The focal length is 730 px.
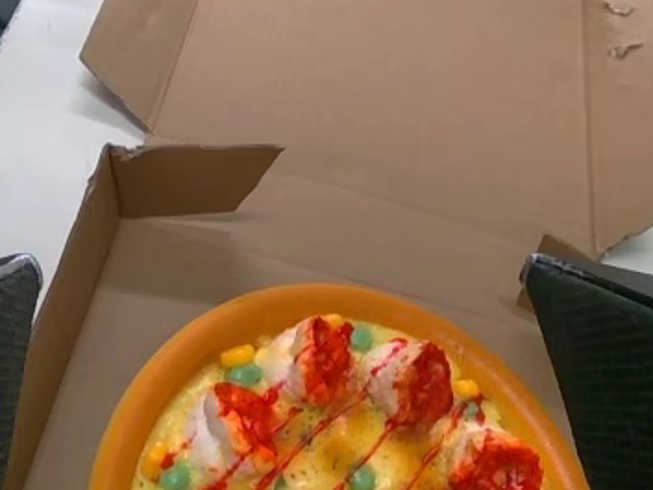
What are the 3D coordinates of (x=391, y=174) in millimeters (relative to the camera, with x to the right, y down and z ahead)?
(29, -33, 343)

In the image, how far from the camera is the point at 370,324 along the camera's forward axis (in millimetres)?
268

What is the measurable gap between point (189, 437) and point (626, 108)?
296 mm

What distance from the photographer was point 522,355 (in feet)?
1.013

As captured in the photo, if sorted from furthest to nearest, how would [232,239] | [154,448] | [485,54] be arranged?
[485,54]
[232,239]
[154,448]

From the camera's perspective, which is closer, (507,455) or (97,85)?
(507,455)

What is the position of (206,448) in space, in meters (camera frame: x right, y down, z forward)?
(-0.038, 0.063, 0.225)

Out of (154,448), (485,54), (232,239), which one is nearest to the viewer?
(154,448)

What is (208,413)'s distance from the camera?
230 mm

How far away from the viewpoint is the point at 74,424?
0.244 meters

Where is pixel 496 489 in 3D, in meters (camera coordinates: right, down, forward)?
(0.052, 0.076, 0.236)

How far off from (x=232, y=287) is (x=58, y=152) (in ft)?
0.315

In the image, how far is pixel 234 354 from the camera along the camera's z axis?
0.808 feet

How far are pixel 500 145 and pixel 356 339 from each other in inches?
6.23

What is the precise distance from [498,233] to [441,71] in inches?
3.91

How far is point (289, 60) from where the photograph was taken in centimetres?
36.1

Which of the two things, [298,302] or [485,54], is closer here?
[298,302]

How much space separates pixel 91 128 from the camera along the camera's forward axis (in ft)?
1.015

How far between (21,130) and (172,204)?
7.9cm

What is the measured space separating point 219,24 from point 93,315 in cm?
17.0

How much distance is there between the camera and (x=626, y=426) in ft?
0.278

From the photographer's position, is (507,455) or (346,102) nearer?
(507,455)

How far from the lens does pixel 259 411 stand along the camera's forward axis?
0.234m
